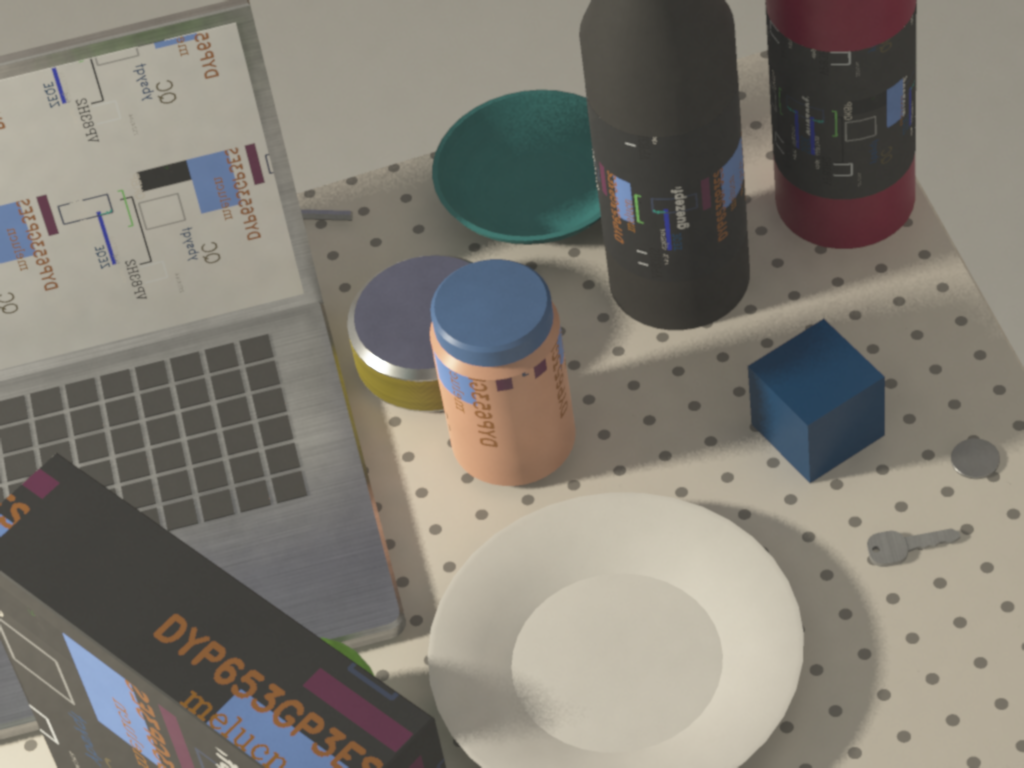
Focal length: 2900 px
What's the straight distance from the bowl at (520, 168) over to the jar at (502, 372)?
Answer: 0.24 meters
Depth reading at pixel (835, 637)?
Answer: 1.41 meters
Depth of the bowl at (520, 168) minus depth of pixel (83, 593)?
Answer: 0.51 meters
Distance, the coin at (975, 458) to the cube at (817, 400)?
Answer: 0.09 meters
